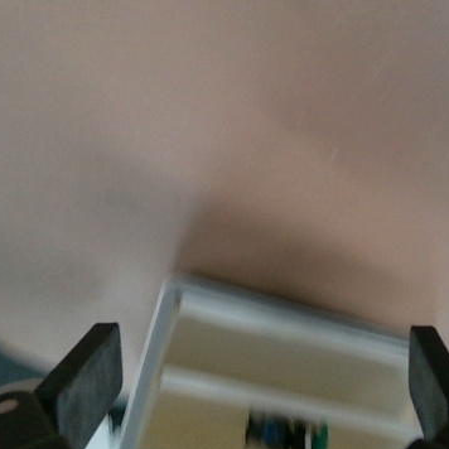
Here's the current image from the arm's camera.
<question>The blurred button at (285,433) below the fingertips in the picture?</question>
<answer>Yes.</answer>
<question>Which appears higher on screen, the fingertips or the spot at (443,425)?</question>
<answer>The fingertips.</answer>
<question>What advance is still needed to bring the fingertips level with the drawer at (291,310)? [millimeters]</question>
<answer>Approx. 303 mm.</answer>
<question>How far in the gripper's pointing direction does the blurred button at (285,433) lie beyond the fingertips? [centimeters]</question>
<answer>Approx. 28.5 cm.</answer>
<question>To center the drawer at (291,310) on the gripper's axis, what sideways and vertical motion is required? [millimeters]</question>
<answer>Right by 7 mm, then down by 105 mm.</answer>
